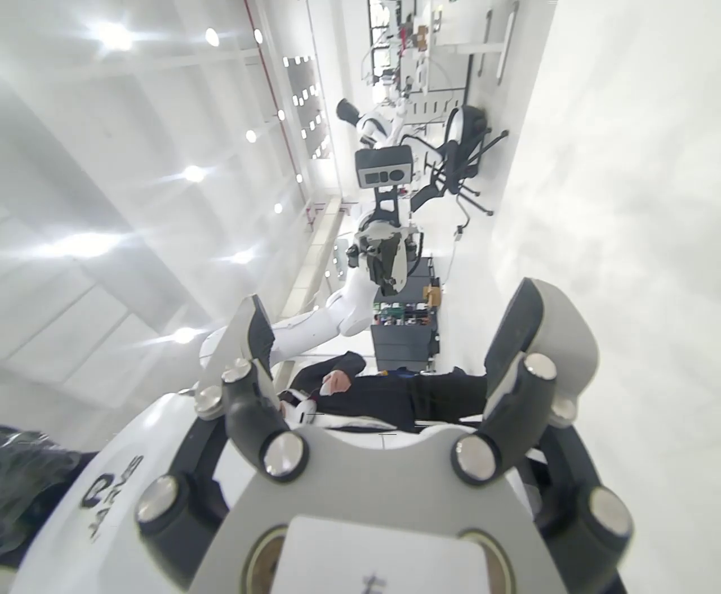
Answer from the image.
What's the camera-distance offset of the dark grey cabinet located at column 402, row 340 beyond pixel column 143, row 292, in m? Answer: by 1.22 m
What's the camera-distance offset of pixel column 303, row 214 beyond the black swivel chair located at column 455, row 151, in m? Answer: by 4.07 m
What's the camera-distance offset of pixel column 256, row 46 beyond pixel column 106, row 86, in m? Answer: by 2.04 m
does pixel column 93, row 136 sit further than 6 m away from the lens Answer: No.
